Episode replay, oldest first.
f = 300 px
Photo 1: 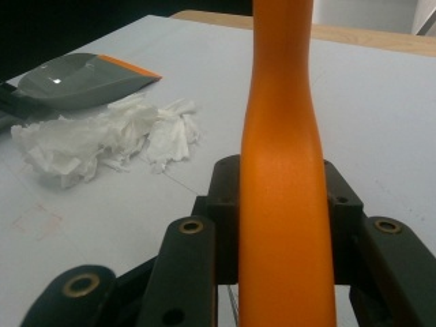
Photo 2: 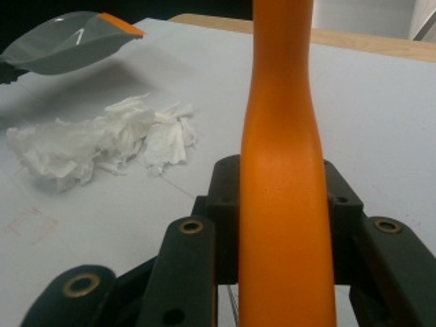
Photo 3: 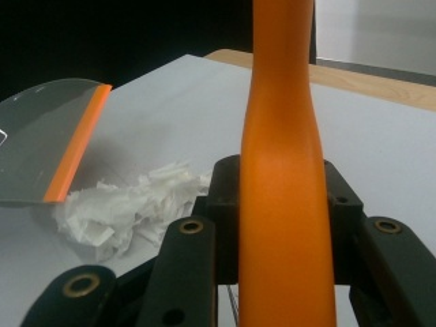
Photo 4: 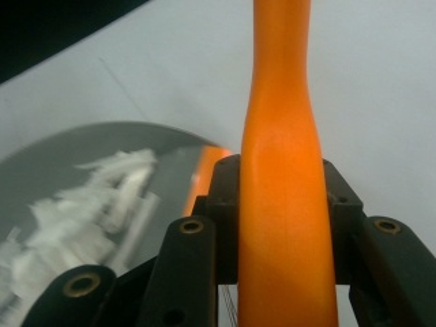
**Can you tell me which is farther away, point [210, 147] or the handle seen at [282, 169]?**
point [210, 147]

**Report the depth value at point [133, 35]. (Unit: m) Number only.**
0.302

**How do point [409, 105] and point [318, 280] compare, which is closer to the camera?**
point [318, 280]

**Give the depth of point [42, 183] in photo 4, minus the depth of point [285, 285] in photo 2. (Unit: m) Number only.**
0.137

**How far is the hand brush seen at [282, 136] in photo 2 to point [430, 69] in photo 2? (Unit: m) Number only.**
0.349

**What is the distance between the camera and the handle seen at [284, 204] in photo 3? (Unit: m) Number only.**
0.072

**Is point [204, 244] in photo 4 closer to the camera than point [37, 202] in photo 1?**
yes

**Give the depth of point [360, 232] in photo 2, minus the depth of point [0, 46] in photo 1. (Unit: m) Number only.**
-0.487

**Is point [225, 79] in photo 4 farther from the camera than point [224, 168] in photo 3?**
yes

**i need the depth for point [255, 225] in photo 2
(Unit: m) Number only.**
0.072

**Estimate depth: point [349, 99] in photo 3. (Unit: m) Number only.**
0.389

